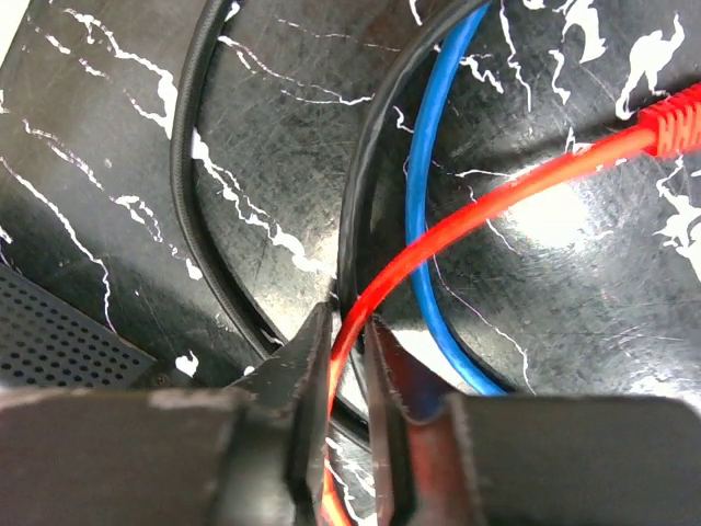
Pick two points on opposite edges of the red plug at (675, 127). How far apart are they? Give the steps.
Real span: about 1.4 cm
Edges: (667, 98), (682, 152)
Apparent span = sqrt((682 - 667)^2 + (152 - 98)^2) = 56 px
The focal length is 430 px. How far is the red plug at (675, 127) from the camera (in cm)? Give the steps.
Distance = focal length * real span / apparent span = 430 * 1.4 / 56 = 10.8 cm
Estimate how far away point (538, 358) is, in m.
0.14
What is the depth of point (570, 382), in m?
0.15
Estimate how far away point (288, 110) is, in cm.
13.2
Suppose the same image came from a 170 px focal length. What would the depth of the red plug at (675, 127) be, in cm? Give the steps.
Distance = focal length * real span / apparent span = 170 * 1.4 / 56 = 4.2 cm
